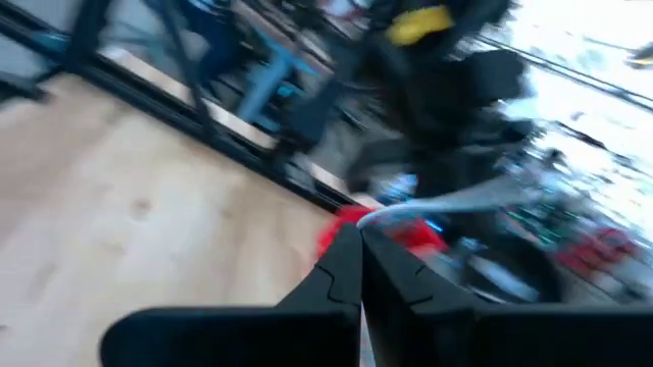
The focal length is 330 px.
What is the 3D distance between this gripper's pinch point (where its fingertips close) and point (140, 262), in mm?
312

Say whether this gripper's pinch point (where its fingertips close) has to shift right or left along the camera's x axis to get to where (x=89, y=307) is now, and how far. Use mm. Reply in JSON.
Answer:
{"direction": "left", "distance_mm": 211}

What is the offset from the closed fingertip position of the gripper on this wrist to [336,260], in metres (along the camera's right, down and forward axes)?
(-0.008, -0.001, -0.034)

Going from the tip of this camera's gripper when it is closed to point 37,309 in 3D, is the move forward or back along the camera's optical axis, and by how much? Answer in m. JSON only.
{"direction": "forward", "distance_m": 0.147}

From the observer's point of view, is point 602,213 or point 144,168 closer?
point 144,168

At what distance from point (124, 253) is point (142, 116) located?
0.858ft

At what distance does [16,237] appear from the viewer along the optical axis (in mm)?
283

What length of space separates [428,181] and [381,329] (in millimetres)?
200

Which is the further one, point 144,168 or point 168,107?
point 168,107

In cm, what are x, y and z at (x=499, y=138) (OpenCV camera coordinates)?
(12.9, -3.4, 24.5)

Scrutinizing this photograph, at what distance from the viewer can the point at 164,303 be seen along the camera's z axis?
326mm

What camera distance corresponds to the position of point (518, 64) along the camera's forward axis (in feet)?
0.78

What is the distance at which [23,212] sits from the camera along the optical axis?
300 mm

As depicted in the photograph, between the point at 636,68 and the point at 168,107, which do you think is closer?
the point at 168,107

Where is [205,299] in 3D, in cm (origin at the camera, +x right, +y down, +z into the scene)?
(-13.0, 12.6, 35.9)

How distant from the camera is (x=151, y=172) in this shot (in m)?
0.44

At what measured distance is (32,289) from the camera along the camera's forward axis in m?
0.26

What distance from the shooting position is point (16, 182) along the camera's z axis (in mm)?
315

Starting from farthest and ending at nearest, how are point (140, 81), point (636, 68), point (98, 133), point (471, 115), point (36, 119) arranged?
1. point (636, 68)
2. point (140, 81)
3. point (98, 133)
4. point (36, 119)
5. point (471, 115)

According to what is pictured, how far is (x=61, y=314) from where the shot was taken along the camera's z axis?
263 mm

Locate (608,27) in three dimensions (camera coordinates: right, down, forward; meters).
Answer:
(2.774, -1.532, 3.233)

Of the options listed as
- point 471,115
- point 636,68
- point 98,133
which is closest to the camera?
point 471,115

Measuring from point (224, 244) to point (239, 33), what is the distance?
178.9cm

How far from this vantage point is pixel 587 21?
327.3 cm

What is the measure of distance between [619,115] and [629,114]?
75 mm

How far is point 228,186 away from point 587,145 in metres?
4.29

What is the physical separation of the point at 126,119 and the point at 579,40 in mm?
4257
